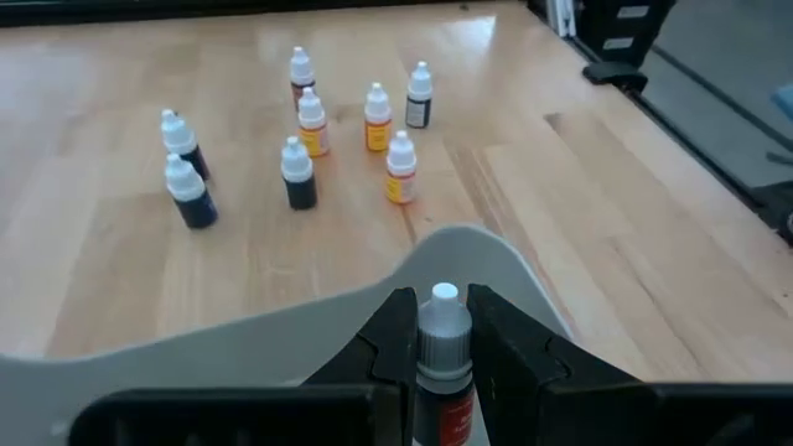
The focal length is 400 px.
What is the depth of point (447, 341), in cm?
8.8
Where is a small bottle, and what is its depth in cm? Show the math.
Location: (186, 185)
Edges: (169, 154), (207, 226)
Size in pixels = √((207 − 169)² + (226 − 154)²) = 81 px
Physical size ≈ 4.5 cm
Distance from the camera = focal length × physical size / size in pixels = 400 × 4.5 / 81 = 22.2 cm
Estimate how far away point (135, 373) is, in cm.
14.5
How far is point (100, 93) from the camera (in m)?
0.319
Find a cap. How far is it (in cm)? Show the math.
Location: (444, 316)
Edges: (444, 283), (444, 379)
Size in pixels = 379 − 283 = 96 px
Physical size ≈ 2.2 cm
Distance from the camera = focal length × physical size / size in pixels = 400 × 2.2 / 96 = 9.2 cm
